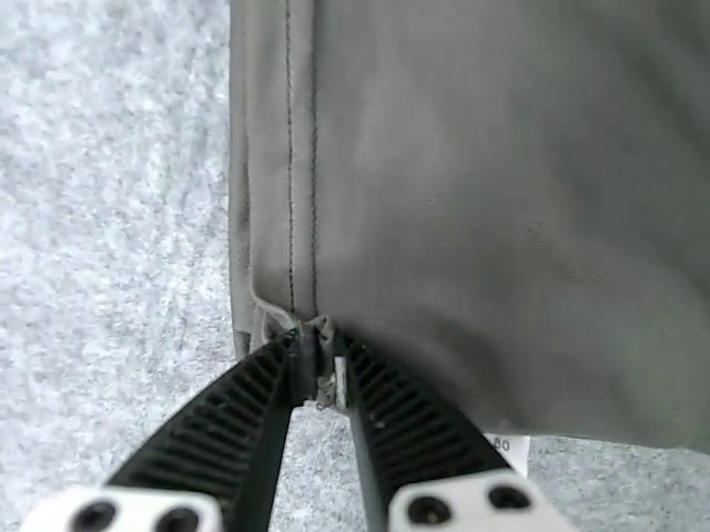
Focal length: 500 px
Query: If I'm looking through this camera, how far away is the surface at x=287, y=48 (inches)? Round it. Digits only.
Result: 5
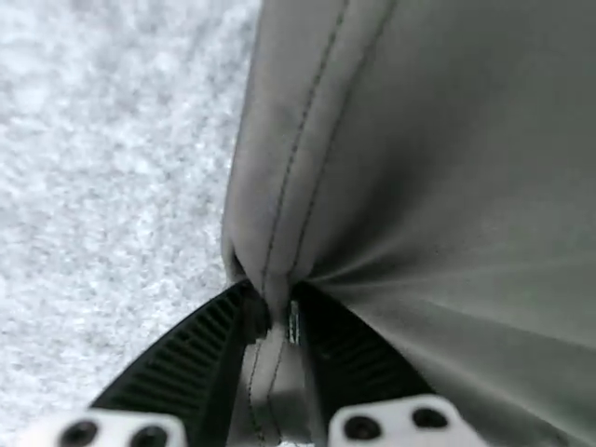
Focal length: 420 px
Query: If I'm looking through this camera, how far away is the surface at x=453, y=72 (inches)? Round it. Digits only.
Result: 3
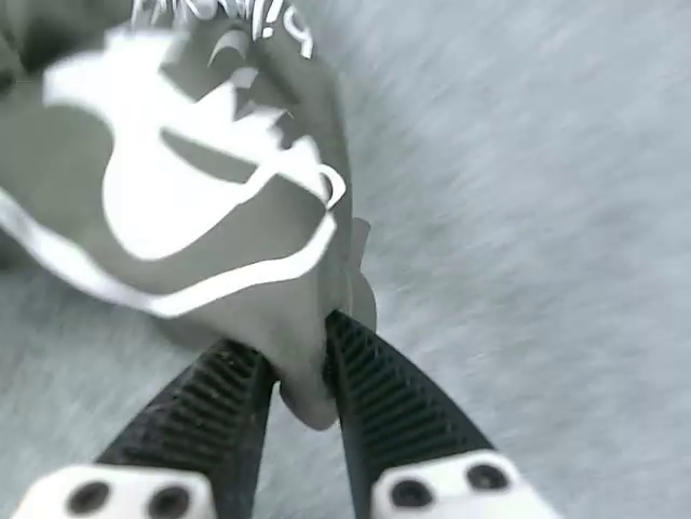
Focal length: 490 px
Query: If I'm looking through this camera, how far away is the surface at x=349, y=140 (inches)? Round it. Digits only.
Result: 10
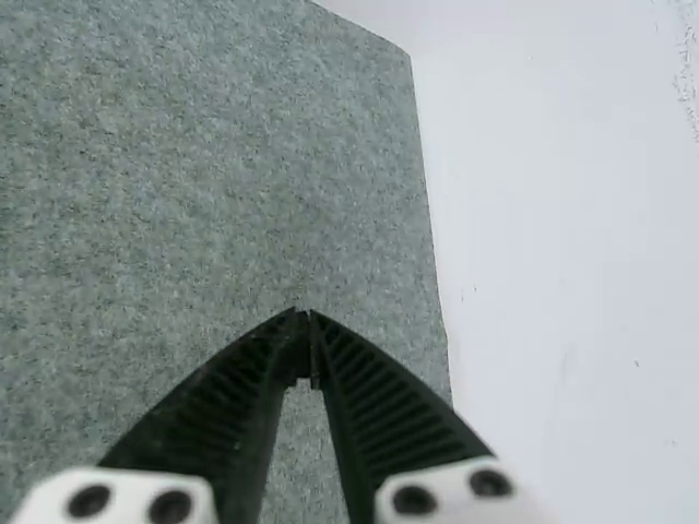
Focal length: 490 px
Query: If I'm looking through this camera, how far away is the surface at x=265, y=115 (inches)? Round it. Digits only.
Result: 13
